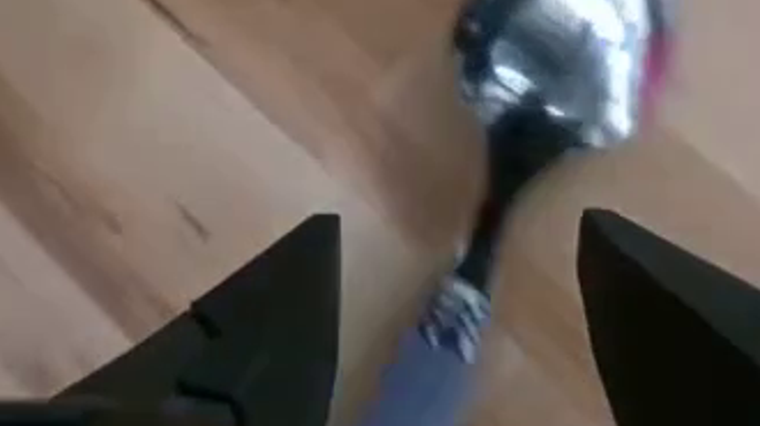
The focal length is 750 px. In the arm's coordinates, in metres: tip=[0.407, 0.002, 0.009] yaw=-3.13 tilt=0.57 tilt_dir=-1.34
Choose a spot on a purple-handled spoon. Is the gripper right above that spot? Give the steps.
Purple-handled spoon: pixel (533, 139)
Going straight down, the gripper lands at: (471, 246)
Error right in the picture ~ 0.011 m
Error up in the picture ~ 0.018 m
Picture right, in the arm's axes = (cos(yaw), sin(yaw)) = (cos(-3.13), sin(-3.13)) = (-1.000, -0.012)
Picture up, in the arm's axes = (-sin(yaw), cos(yaw)) = (0.012, -1.000)
Move = error right * picture right + error up * picture up = 0.011 * (-1.000, -0.012) + 0.018 * (0.012, -1.000) = (-0.011, -0.018) m
New position = tip + move = (0.407, 0.002) + (-0.011, -0.018) = (0.396, -0.016) m
Distance to move = sqrt((-0.011)**2 + (-0.018)**2) = 0.021 m
Lined up (within 0.02 m)? 0.021 >= 0.02, so no
